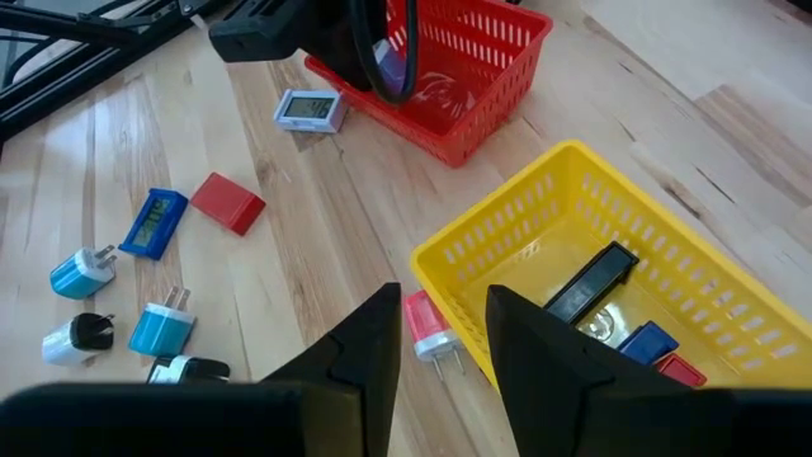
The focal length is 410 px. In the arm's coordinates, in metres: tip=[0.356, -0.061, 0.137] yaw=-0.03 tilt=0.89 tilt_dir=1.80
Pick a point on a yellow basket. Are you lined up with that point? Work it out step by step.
Yellow basket: pixel (508, 248)
Where the gripper would land if it went straight down: (504, 380)
Error right in the picture ≈ 0.012 m
Error up in the picture ≈ 0.075 m
Picture right, in the arm's axes = (cos(yaw), sin(yaw)) = (cos(-0.03), sin(-0.03)) = (1.000, -0.030)
Picture up, in the arm's axes = (-sin(yaw), cos(yaw)) = (0.030, 1.000)
Move = error right × picture right + error up × picture up = 0.012 × (1.000, -0.030) + 0.075 × (0.030, 1.000) = (0.014, 0.075) m
Goal = tip + move = (0.356, -0.061) + (0.014, 0.075) = (0.370, 0.014) m
Length of the move = √(0.014² + 0.075²) = 0.076 m
Lined up (within 0.02 m)? 0.076 ≥ 0.02, so no
